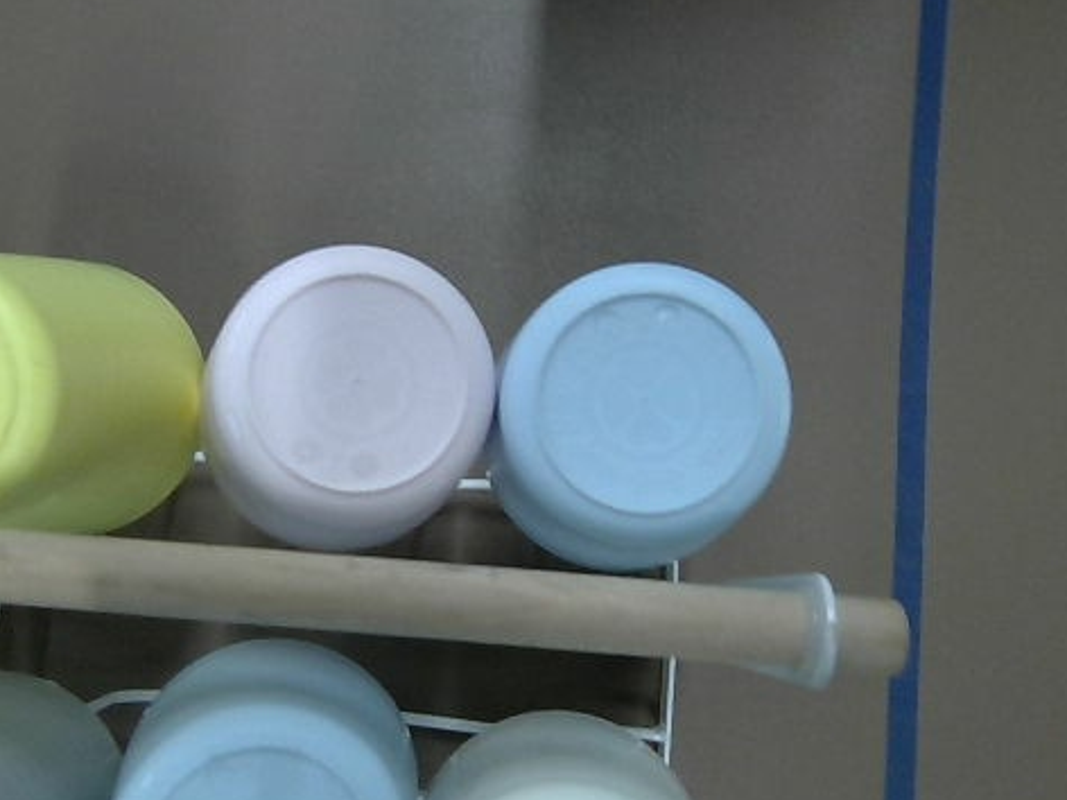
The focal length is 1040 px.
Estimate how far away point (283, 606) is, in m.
0.187
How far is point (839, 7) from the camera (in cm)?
39.7
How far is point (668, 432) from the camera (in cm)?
20.6
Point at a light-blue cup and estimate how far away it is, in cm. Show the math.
Location: (640, 432)
Endpoints: (499, 401), (788, 435)
Size in pixels = √((788 − 499)² + (435 − 401)²) = 291 px
Real size ≈ 5.8 cm
Depth = focal length × real size / size in pixels = 1040 × 5.8 / 291 = 20.7 cm
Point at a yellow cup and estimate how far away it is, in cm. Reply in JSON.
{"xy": [19, 392], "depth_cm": 21.1}
